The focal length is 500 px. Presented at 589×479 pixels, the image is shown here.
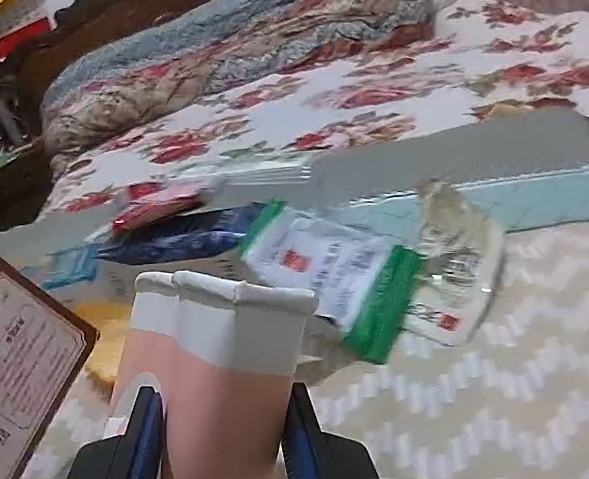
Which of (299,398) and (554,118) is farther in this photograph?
(554,118)

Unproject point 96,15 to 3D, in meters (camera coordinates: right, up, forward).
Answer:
(-0.870, 1.061, 2.022)

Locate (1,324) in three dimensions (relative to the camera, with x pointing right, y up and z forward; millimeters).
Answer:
(-114, -32, 169)

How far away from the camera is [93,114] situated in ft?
4.382

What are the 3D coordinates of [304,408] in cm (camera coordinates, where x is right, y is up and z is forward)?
(0.3, -3.7, 10.6)

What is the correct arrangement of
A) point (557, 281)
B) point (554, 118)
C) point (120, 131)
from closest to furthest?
1. point (557, 281)
2. point (554, 118)
3. point (120, 131)

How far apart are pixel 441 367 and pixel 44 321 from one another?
0.174 meters

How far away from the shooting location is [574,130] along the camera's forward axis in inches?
16.86

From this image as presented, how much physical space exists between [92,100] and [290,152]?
0.881 metres

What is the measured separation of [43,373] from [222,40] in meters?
1.855

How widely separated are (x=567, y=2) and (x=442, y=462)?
1495 mm

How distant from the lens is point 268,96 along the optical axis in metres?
1.224

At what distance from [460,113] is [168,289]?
0.696m

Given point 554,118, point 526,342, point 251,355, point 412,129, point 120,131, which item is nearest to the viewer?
point 251,355

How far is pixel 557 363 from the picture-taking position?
0.200 metres

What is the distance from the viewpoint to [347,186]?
1.429 ft

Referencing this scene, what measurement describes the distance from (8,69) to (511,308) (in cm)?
238.5

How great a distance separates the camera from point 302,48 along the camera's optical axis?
1.469 metres

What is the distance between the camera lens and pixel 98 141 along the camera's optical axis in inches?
52.99

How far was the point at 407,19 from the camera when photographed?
1.400 m

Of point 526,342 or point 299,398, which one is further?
point 526,342

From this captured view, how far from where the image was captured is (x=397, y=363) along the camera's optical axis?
22.5 centimetres

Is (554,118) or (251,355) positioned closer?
(251,355)
